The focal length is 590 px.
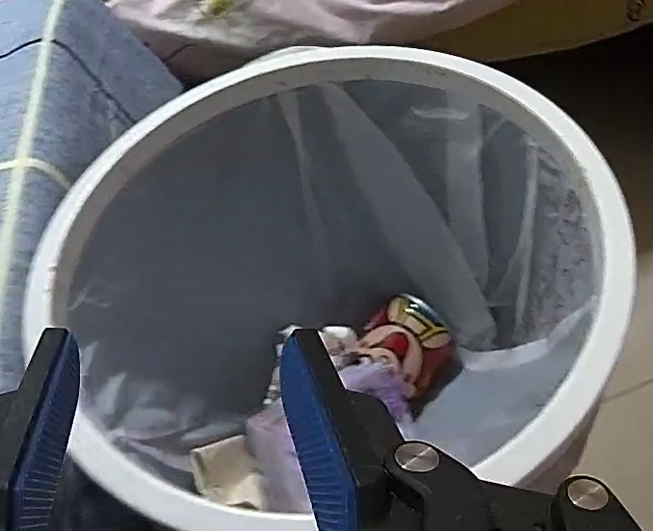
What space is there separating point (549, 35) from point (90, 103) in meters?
0.578

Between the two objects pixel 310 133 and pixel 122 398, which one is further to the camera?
pixel 310 133

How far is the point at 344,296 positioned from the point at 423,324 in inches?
2.26

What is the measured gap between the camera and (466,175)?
29.9 cm

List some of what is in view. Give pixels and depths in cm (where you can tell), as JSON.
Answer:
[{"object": "printed can", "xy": [409, 337], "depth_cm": 32.1}, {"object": "purple carton", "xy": [274, 443]}, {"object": "round white bin", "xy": [606, 236], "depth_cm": 19.7}]

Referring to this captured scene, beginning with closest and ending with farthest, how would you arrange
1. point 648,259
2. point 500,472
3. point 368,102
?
1. point 500,472
2. point 368,102
3. point 648,259

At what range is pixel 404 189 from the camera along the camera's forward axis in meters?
0.333

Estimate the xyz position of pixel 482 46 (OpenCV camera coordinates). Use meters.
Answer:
(0.196, -0.249, 0.661)

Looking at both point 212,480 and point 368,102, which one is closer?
point 212,480

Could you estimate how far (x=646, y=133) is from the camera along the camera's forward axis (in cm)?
92.3

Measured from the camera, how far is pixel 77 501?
0.207 m

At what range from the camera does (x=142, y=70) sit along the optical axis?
512 millimetres

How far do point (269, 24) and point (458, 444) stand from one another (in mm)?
476

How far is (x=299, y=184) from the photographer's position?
327mm

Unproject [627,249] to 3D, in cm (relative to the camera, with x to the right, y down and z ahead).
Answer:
(10.8, -0.3, 19.2)

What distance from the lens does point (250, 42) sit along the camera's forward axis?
1.901ft

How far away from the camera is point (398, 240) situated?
351 millimetres

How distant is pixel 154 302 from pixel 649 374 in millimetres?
658
